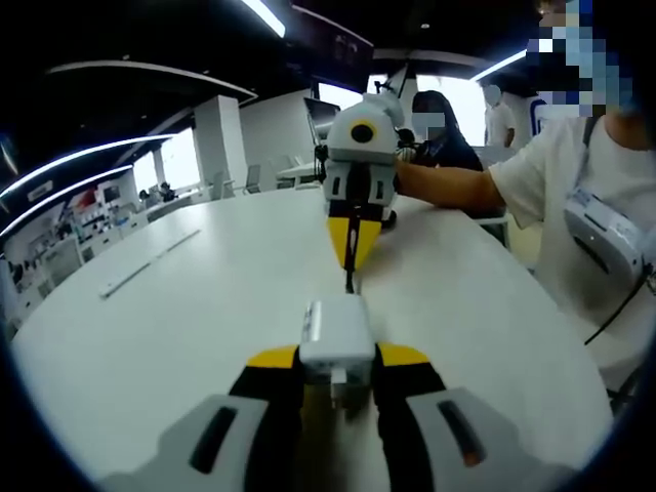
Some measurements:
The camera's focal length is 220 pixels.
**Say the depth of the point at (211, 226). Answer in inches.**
18.8

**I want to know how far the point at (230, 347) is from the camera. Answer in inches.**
5.3

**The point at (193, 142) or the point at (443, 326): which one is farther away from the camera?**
point at (193, 142)

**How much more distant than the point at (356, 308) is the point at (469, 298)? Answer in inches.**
1.4

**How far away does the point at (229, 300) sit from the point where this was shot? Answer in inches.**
7.5

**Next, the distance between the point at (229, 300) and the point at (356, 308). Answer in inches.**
5.5

